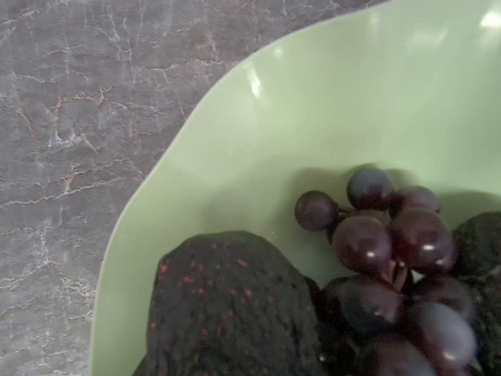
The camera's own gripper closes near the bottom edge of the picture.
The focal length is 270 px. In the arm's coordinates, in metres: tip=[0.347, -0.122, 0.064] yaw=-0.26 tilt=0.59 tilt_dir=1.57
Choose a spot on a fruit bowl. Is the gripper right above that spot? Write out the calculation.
Fruit bowl: at (445, 85)
Where the gripper would land: (237, 325)
Gap right in the image ≈ 0.079 m
Gap up in the image ≈ 0.091 m
Image right, in the arm's axes = (cos(yaw), sin(yaw)) = (cos(-0.26), sin(-0.26)) = (0.966, -0.257)
Image up, in the arm's axes = (-sin(yaw), cos(yaw)) = (0.257, 0.966)
Move = gap right · image right + gap up · image up = 0.079 · (0.966, -0.257) + 0.091 · (0.257, 0.966) = (0.100, 0.068) m
Goal = tip + move = (0.347, -0.122) + (0.100, 0.068) = (0.447, -0.054) m
Distance to move = √(0.100² + 0.068²) = 0.121 m
Lined up (within 0.02 m)? 0.121 ≥ 0.02, so no
